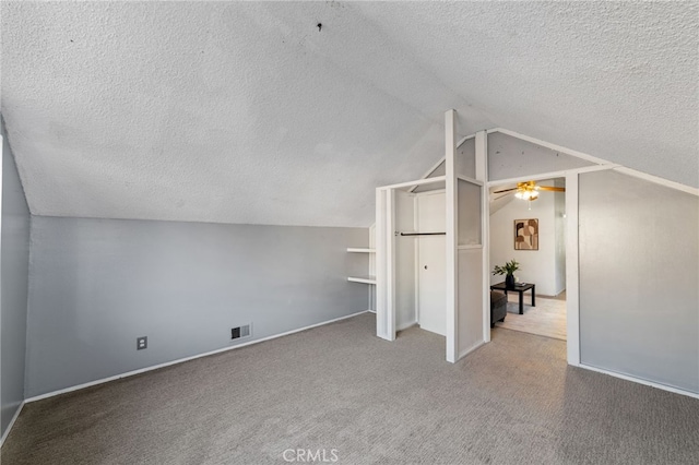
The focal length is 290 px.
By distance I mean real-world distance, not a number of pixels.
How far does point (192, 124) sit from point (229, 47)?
0.62 metres

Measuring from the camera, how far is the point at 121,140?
1.96m

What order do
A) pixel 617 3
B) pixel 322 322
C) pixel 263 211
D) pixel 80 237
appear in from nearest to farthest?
pixel 617 3, pixel 80 237, pixel 263 211, pixel 322 322

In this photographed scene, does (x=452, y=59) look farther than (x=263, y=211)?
No

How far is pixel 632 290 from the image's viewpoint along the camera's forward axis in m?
2.49

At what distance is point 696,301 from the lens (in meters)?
2.23

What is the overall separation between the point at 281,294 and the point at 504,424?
258 cm

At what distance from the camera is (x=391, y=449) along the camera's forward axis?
1685mm

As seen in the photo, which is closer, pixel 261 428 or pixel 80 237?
pixel 261 428

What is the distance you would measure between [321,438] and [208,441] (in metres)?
0.69

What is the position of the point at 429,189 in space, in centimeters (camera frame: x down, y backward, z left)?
(-61, -406, -113)

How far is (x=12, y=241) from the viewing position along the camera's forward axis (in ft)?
6.04

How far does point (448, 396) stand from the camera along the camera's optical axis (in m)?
2.22

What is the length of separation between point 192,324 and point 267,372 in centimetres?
95

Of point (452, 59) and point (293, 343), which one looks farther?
point (293, 343)

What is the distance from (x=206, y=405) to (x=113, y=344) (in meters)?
1.10

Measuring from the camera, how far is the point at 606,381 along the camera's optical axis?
97.1 inches

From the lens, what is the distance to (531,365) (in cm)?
276

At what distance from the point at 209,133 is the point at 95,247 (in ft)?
4.64

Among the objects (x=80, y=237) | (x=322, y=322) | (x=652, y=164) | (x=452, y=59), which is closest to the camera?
(x=452, y=59)

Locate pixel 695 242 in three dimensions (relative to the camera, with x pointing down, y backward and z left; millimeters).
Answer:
(81, -2248, -2692)

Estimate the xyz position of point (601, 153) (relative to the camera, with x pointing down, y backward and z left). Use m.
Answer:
(-0.63, -2.30, -2.01)

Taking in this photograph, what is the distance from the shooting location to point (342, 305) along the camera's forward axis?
4.33 m
